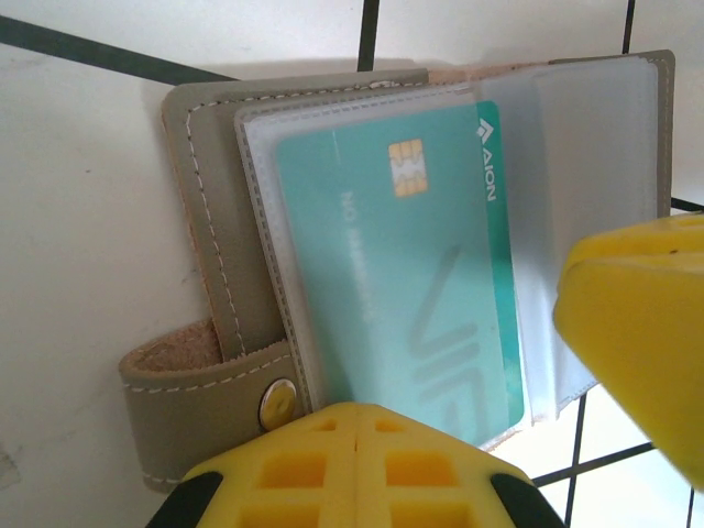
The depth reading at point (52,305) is 7.0 cm.
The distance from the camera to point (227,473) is 6.4 cm.
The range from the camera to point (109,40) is 7.1 cm.
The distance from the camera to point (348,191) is 8.4 cm.
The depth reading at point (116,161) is 7.3 cm.
